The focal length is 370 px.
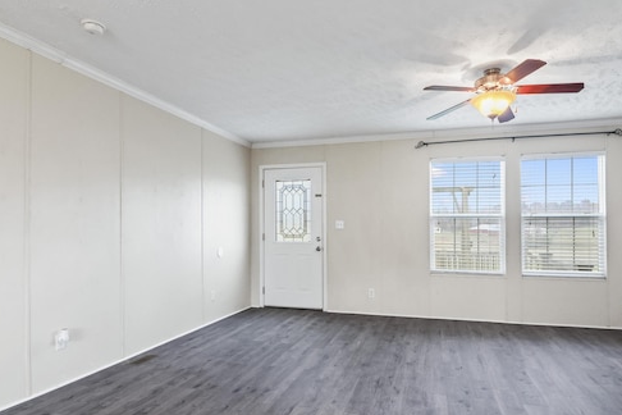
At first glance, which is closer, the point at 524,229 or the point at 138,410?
the point at 138,410

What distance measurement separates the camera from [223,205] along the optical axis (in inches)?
205

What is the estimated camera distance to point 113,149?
351cm

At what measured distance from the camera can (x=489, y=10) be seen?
233 centimetres

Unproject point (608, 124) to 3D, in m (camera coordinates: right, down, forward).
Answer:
(3.75, -1.03, 4.54)

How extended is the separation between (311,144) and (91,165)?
3148 millimetres

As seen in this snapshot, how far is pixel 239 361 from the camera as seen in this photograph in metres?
3.44

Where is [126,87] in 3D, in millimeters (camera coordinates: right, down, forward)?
(-1764, -1133, 3651)

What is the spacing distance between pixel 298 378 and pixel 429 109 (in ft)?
10.4

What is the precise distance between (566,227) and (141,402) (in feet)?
16.7

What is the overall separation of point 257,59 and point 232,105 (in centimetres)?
121

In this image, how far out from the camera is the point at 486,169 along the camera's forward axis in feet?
16.3

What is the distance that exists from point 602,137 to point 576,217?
1041mm

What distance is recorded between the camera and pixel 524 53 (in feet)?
9.32

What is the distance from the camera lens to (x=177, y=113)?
4.36 meters

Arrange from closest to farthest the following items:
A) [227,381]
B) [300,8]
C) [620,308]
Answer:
[300,8]
[227,381]
[620,308]

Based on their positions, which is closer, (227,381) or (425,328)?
(227,381)

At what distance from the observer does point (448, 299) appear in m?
4.97

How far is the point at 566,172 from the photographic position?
15.3 ft

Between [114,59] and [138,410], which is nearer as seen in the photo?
[138,410]

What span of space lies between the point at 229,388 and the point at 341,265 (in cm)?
291

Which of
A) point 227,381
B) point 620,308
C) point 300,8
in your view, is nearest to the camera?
point 300,8

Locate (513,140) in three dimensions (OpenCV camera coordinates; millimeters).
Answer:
(2710, -883, 4842)
